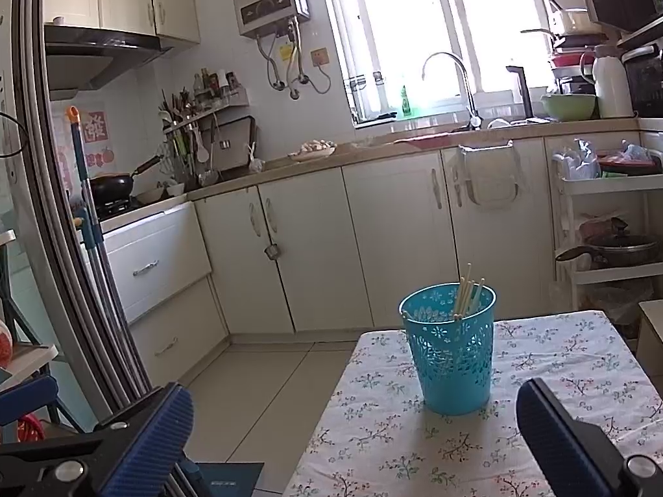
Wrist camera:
Comparing the black pan at pixel (108, 187) with the basket at pixel (451, 351), the nearer to the camera is the basket.
End to end, the basket at pixel (451, 351) spans about 0.19 meters.
The floral cloth at pixel (382, 468) is at a depth of 0.45 meters.
